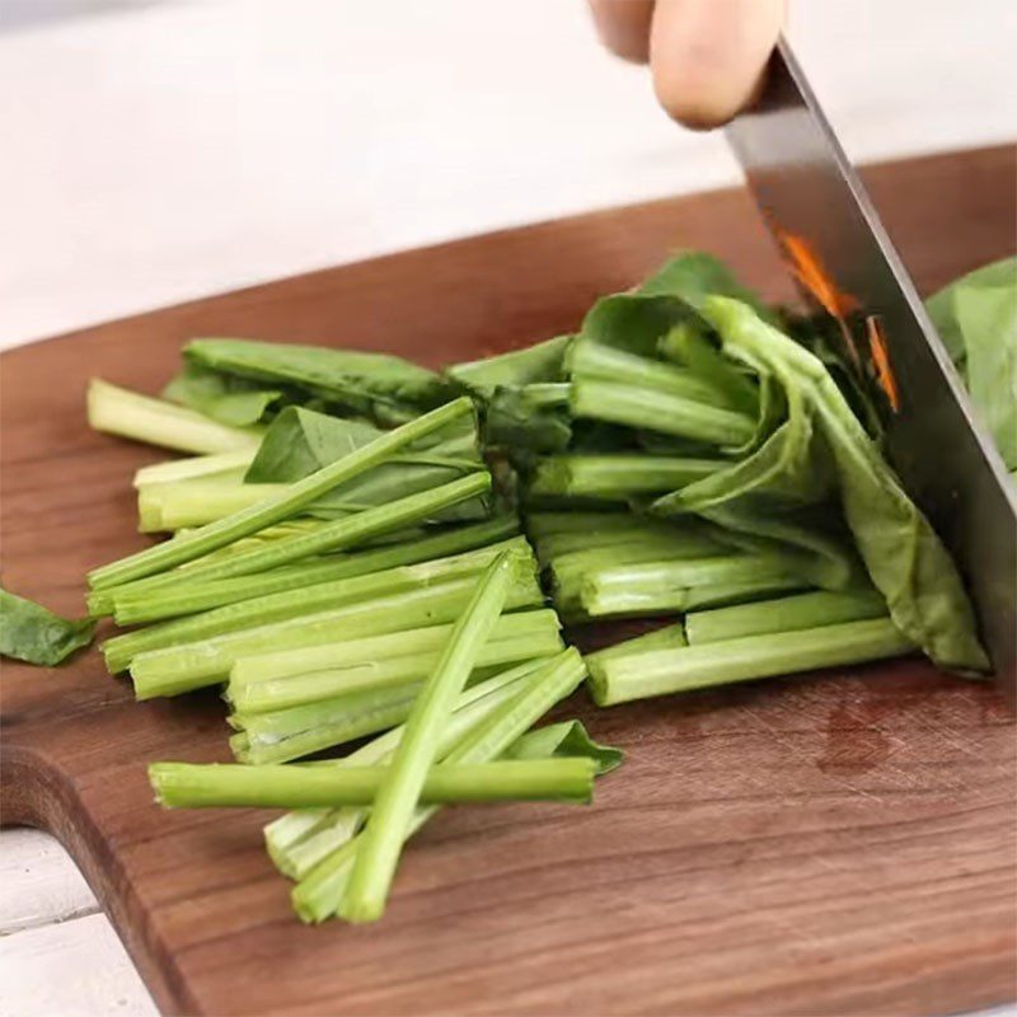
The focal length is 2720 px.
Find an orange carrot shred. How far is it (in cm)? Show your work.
Position in the image: (882, 361)
Endpoints: (870, 315), (896, 412)
Size in the image = sqrt((896 - 870)^2 + (412 - 315)^2) = 100 px
True size ≈ 1.4 cm
Depth = focal length * true size / size in the image = 2720 * 1.4 / 100 = 38.1 cm
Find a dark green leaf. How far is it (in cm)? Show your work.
Position in the image: (856, 486)
Endpoints: (723, 298), (978, 669)
Size in the image = sqrt((978 - 723)^2 + (669 - 298)^2) = 450 px
True size ≈ 6.1 cm
Depth = focal length * true size / size in the image = 2720 * 6.1 / 450 = 36.9 cm
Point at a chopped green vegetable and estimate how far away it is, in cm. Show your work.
Position in the image: (366, 783)
Endpoints: (153, 787), (591, 779)
Size in the image = sqrt((591 - 153)^2 + (787 - 779)^2) = 438 px
True size ≈ 5.6 cm
Depth = focal length * true size / size in the image = 2720 * 5.6 / 438 = 34.8 cm
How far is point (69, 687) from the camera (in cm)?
38.5
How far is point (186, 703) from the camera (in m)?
0.382
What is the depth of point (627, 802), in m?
0.360
